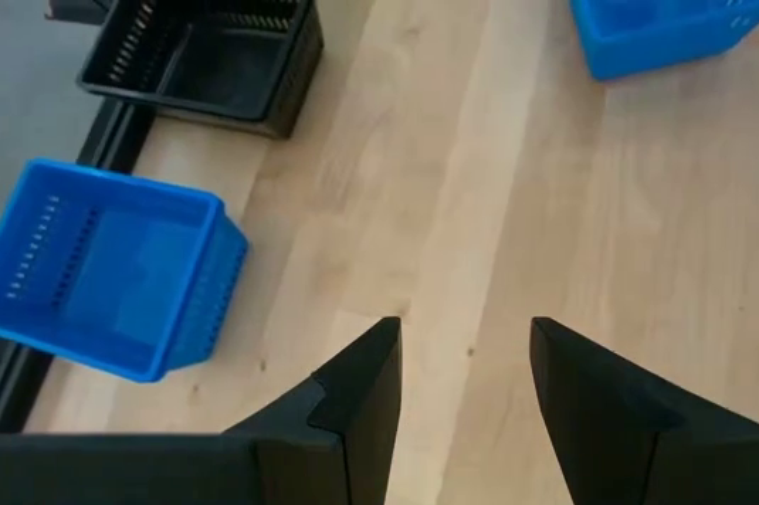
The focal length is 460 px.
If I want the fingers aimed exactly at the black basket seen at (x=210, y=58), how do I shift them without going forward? Left by 18.5 cm / up by 8.3 cm.
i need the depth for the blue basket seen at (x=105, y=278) Around 33.8 cm.
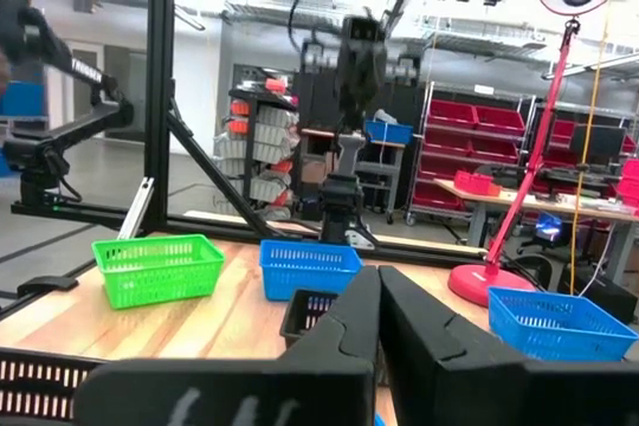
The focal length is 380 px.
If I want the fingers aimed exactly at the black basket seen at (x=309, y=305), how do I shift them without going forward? Left by 4.9 cm / down by 21.3 cm.
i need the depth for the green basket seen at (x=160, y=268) Around 47.0 cm.
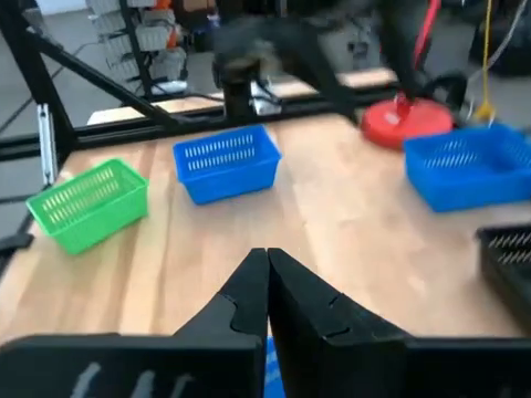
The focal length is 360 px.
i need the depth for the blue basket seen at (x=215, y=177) Around 50.8 cm.
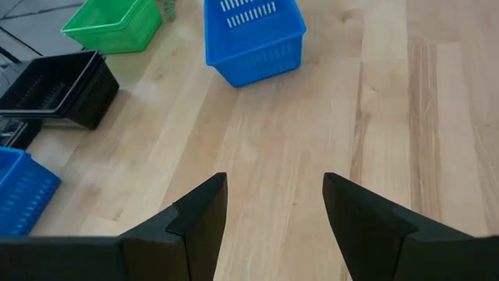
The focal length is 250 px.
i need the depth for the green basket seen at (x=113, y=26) Around 39.4 cm.
